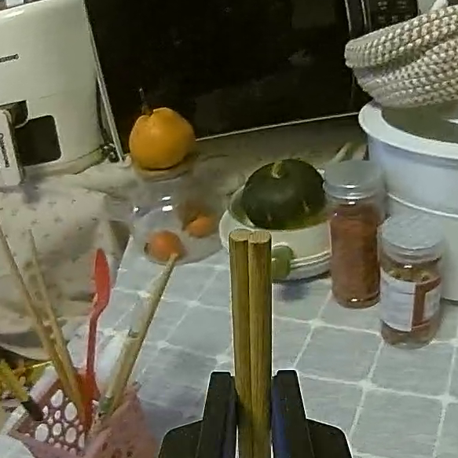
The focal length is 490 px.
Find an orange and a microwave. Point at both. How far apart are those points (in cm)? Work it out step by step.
Orange: pixel (163, 137), depth ≈ 54.4 cm
Microwave: pixel (253, 41), depth ≈ 59.1 cm
Gap in the image plane ≈ 18.0 cm
Depth gap = 59.1 − 54.4 = 4.7 cm
Straight-line distance = √(gap in the image plane² + depth gap²) = √(18.0² + 4.7²) = 18.6 cm
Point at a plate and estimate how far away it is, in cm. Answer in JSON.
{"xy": [305, 267], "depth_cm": 53.1}
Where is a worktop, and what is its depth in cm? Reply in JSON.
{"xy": [450, 401], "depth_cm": 38.6}
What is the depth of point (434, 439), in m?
0.36
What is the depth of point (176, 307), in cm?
55.3
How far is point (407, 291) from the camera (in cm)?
40.9
